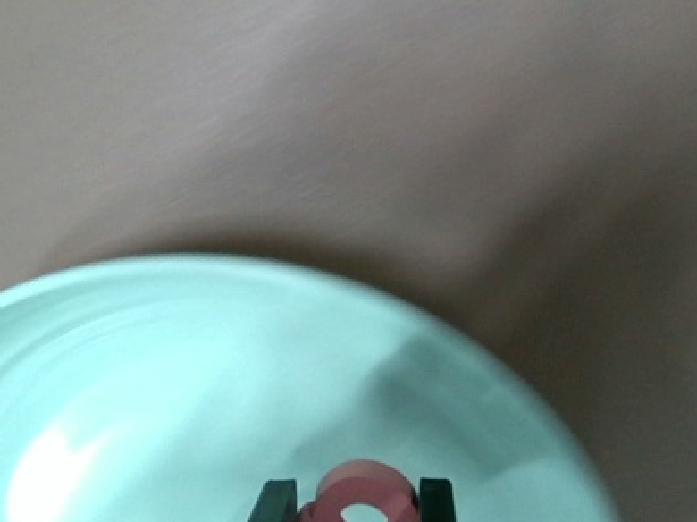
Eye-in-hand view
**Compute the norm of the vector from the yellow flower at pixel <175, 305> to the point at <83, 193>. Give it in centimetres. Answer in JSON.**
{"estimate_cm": null}

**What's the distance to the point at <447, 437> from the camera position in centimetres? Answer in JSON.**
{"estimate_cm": 16.6}

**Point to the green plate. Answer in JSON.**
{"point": [90, 412]}

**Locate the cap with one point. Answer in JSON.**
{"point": null}

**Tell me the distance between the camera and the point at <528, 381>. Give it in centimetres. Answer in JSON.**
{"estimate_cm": 17.0}

